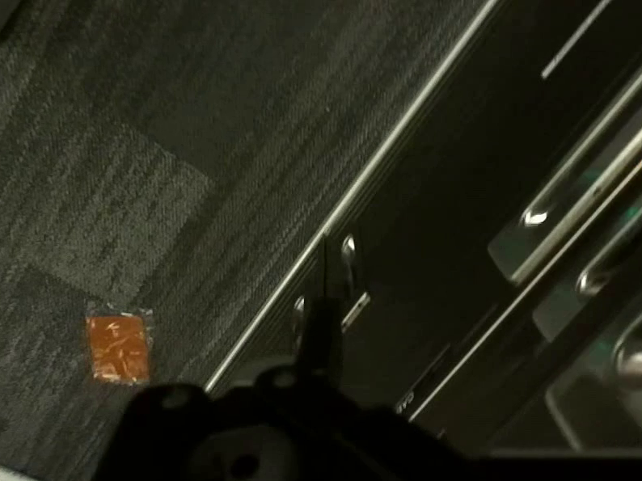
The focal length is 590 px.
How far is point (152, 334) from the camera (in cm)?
108.9
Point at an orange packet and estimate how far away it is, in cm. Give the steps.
Pixel: (118, 348)
Edge pixels: (90, 352), (149, 348)
Size in pixels = √((149 − 90)² + (352 − 348)²) = 59 px
Physical size ≈ 10.6 cm
Distance from the camera = focal length × physical size ÷ size in pixels = 590 × 10.6 ÷ 59 = 106.0 cm
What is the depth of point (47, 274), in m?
1.024
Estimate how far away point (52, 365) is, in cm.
109.3
